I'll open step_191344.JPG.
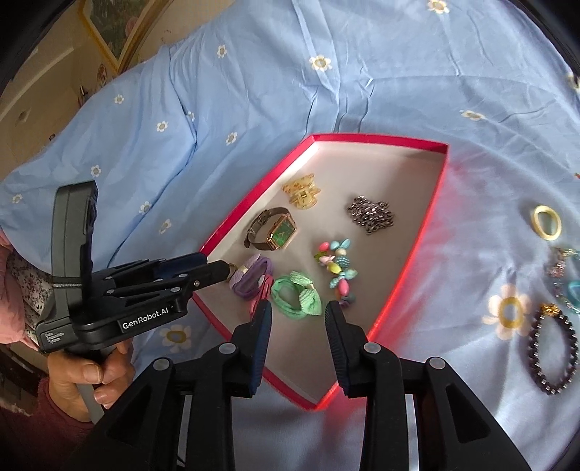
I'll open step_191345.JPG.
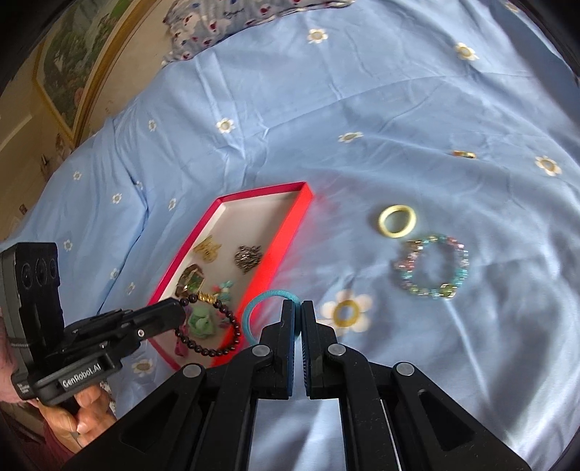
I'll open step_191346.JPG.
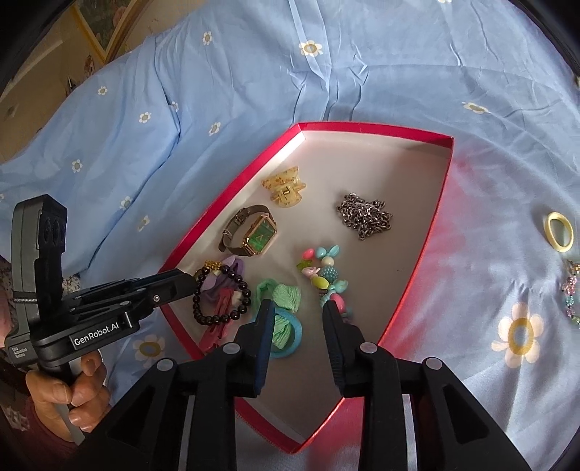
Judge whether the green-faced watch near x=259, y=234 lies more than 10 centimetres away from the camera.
Yes.
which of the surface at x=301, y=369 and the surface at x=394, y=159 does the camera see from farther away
The surface at x=394, y=159.
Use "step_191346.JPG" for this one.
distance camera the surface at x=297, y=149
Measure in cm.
Around 28.5 centimetres.
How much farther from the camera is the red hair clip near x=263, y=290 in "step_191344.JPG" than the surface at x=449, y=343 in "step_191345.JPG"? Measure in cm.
8.2 centimetres.
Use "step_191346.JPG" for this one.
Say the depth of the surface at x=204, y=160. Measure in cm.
Around 42.2 centimetres.
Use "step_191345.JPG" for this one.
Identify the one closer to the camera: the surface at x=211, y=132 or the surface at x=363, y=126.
The surface at x=363, y=126.
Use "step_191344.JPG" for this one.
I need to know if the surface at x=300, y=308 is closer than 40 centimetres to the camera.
Yes.
